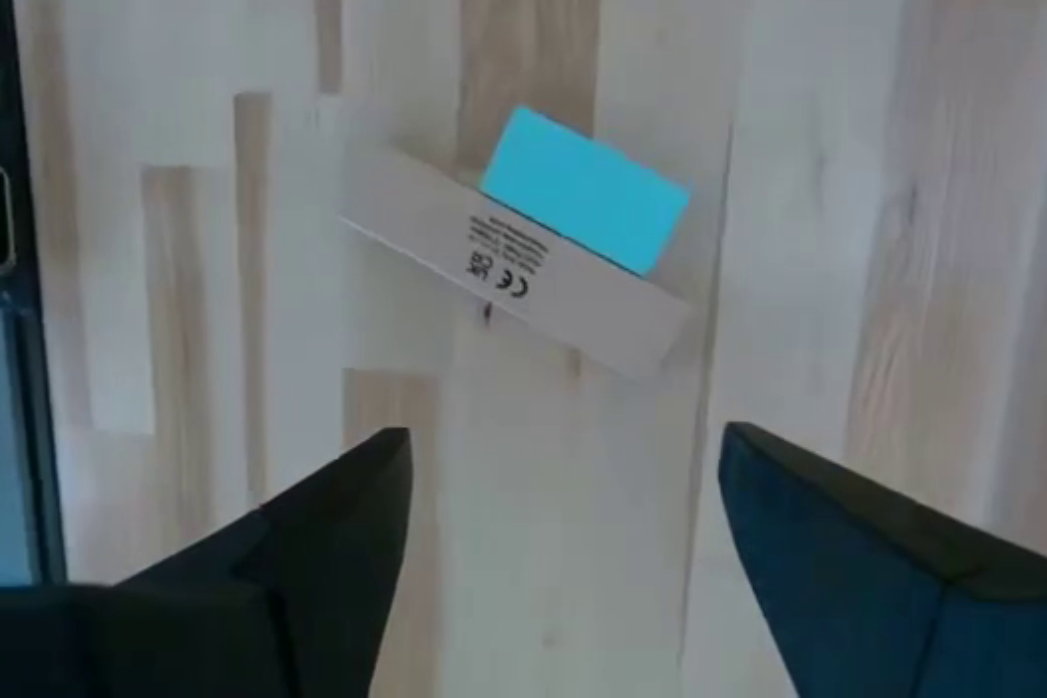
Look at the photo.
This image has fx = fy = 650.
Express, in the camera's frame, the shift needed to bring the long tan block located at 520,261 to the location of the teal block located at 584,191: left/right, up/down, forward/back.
2.0 centimeters right, 2.1 centimeters up and 0.8 centimeters back
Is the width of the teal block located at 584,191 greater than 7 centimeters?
No
